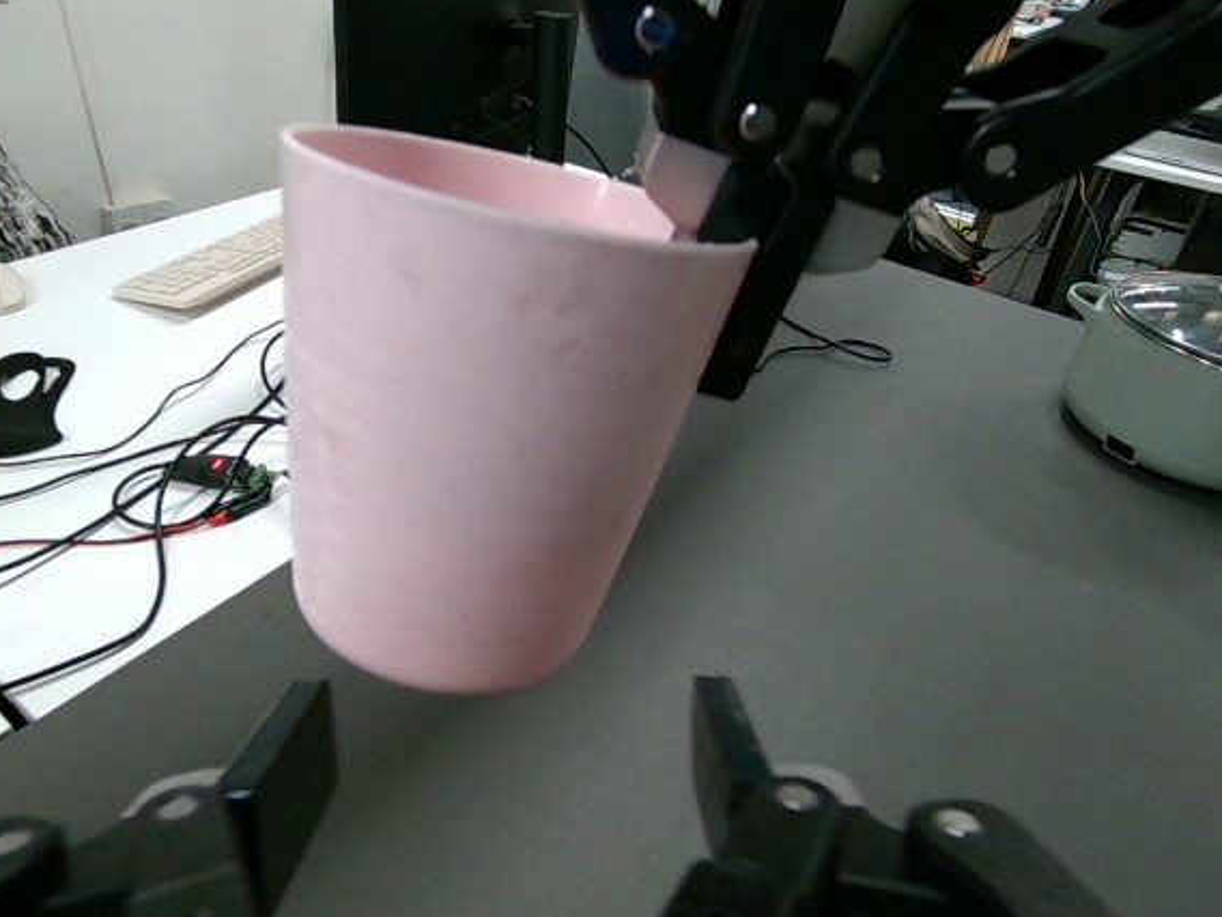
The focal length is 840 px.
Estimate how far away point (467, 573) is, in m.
0.14
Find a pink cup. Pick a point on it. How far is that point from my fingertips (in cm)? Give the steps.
Where the fingertips would meet: pixel (514, 748), depth ≈ 16.4 cm
Pink cup: pixel (504, 326), depth ≈ 11.6 cm
Forward = object depth − fingertip depth = 11.6 − 16.4 = -4.8 cm
Right of the fingertips ≈ 0.2 cm
Down from the fingertips ≈ -7.7 cm
Straight-line distance = √(forward² + right² + down²) = √((-4.8)² + 0.2² + (-7.7)²) = 9.1 cm
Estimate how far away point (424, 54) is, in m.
0.82
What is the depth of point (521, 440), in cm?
12.7
